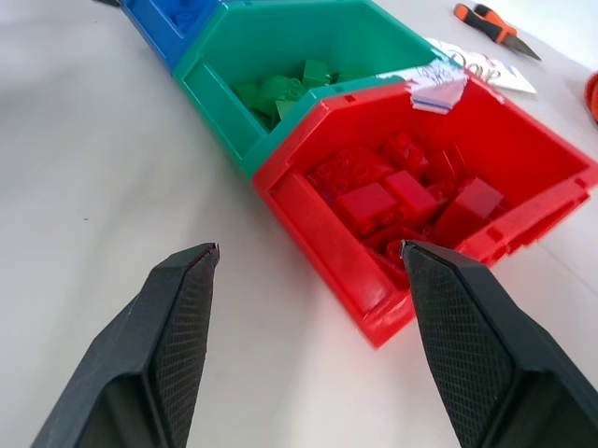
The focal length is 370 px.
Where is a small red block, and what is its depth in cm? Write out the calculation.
Position in the image: (418, 203)
Opposite edges: (386, 176), (429, 219)
Apparent size = √((429 - 386)² + (219 - 176)²) = 61 px
True size ≈ 3.6 cm
Depth = focal length · true size / apparent size = 370 · 3.6 / 61 = 21.8 cm
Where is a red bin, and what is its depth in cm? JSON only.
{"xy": [501, 176], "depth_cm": 26.5}
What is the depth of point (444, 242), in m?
0.22
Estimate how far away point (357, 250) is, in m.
0.19
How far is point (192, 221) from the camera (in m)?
0.23
